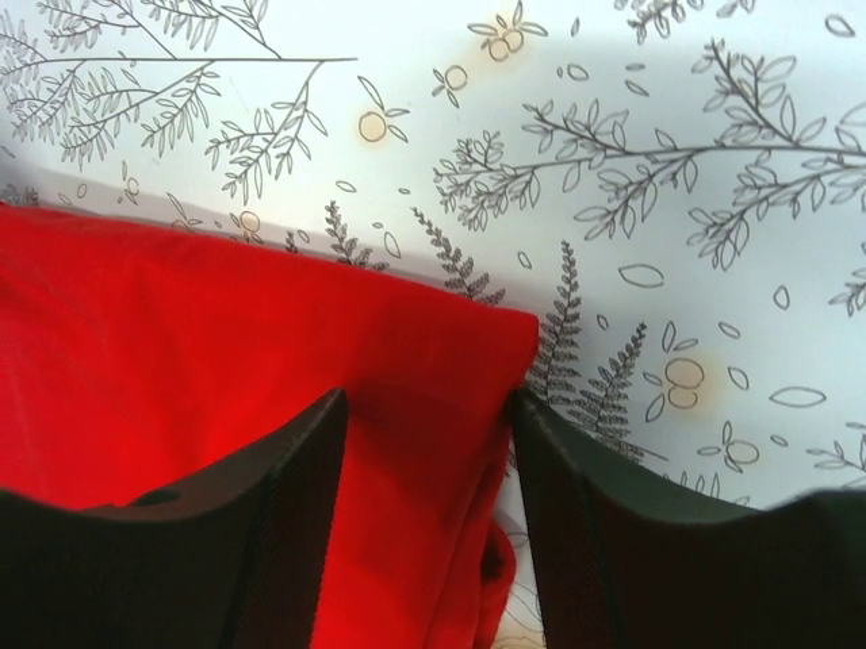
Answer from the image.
- Looking at the image, does the red cloth at pixel (x=160, y=348) sit to the right of the end effector?
- nope
- Given the gripper's current pointing direction, how far ahead of the fingertips is the red cloth at pixel (x=160, y=348)?
- 2.7 cm
